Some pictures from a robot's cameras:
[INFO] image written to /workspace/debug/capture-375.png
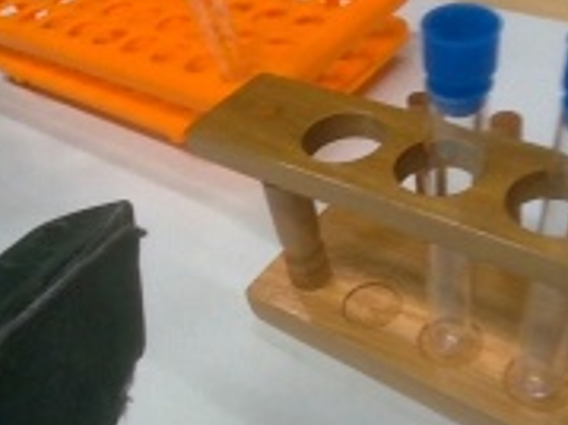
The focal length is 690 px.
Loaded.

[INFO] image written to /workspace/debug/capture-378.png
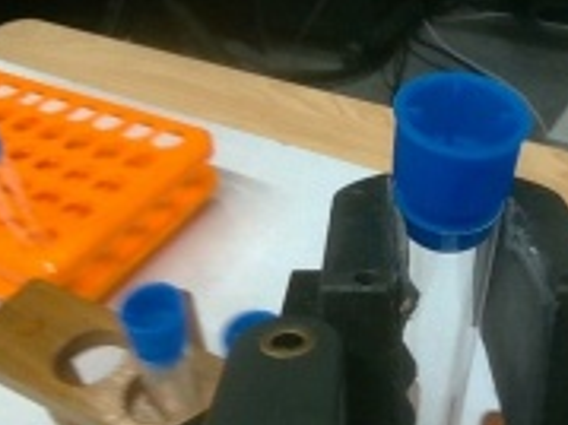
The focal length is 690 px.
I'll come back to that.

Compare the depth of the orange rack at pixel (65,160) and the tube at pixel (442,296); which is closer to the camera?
The tube
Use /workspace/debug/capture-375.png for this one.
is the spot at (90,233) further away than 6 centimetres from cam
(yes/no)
Yes
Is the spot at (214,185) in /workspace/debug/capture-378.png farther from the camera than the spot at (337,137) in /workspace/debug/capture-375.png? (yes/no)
Yes
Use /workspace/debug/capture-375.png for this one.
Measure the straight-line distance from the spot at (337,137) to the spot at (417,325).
6.7 centimetres
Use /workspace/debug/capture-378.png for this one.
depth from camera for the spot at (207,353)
21.6 centimetres
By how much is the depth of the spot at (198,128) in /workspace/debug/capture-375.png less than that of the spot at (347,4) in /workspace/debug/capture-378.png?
143.3 centimetres
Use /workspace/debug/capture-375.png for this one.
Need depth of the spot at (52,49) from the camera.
36.3 centimetres
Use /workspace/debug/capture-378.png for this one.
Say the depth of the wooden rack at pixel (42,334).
23.3 centimetres
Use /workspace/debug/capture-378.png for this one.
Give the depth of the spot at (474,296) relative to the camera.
7.9 centimetres
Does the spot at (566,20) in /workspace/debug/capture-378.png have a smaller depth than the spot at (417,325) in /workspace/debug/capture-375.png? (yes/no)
No
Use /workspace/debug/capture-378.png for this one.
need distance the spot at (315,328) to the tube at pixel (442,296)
1.7 centimetres
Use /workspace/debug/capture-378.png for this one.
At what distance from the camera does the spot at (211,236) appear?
39.2 centimetres
